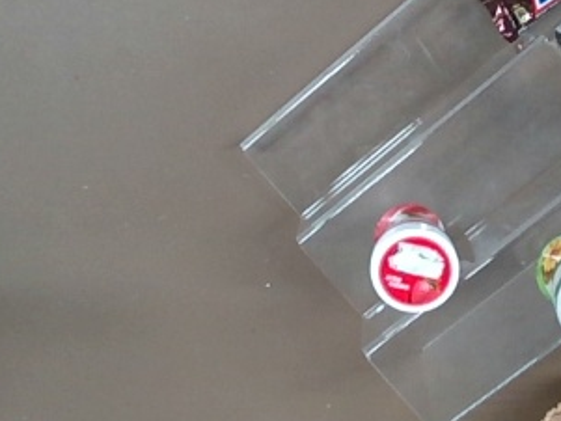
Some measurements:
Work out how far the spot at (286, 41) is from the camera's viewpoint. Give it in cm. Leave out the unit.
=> 58.2
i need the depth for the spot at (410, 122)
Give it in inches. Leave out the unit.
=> 22.9
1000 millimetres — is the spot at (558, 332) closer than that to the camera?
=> Yes
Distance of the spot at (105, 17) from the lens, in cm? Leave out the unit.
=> 59.7
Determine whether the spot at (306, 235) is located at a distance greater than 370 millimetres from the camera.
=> Yes
